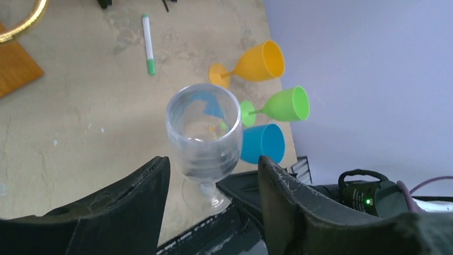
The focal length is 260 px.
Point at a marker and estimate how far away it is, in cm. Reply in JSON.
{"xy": [150, 62], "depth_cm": 51.9}
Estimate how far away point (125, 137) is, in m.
0.467
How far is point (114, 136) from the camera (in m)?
0.451
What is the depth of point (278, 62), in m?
0.589
